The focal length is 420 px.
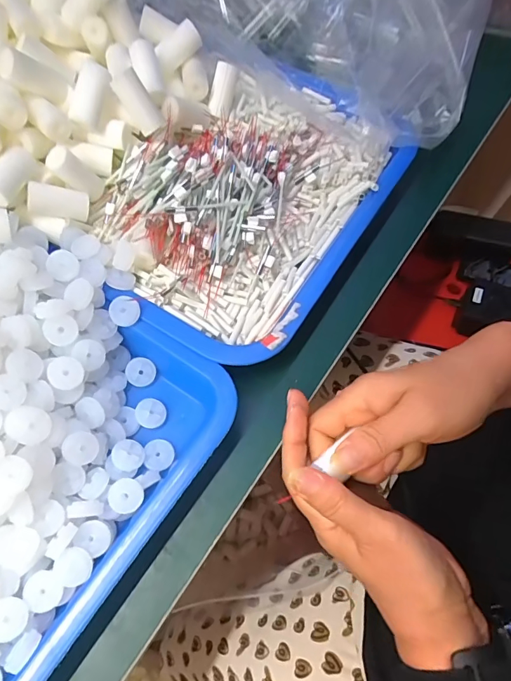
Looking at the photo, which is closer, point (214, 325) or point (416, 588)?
point (416, 588)

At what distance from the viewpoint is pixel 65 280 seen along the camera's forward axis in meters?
0.29

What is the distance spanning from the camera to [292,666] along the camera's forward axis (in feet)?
1.28

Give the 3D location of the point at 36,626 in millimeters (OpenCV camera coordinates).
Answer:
(-123, 161, 221)

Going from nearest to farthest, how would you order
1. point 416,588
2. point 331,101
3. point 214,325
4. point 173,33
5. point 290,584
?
point 416,588 → point 214,325 → point 173,33 → point 331,101 → point 290,584

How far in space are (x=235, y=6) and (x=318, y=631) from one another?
2.019 ft

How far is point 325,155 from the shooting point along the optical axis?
0.37 metres

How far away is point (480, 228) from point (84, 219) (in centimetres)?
57.4

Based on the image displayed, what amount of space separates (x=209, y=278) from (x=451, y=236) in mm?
489

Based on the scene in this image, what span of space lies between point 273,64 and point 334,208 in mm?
159

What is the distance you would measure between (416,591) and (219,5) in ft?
1.65

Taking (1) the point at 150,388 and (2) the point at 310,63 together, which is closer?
(1) the point at 150,388

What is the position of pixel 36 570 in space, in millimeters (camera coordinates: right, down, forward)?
(-126, 133, 228)

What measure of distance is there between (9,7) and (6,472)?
0.34 metres

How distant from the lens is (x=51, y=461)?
24.2cm

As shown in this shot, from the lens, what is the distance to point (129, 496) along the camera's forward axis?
0.25 metres

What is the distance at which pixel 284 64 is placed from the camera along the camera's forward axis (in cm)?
41.6

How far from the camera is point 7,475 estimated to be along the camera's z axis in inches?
8.72

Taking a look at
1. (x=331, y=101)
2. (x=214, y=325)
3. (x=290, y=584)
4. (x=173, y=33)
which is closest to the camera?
(x=214, y=325)

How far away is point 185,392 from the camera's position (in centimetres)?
30.6

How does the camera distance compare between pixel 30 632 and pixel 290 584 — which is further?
pixel 290 584

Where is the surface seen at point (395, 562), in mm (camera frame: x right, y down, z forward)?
(75, 120, 216)

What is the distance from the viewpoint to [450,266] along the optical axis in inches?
27.32
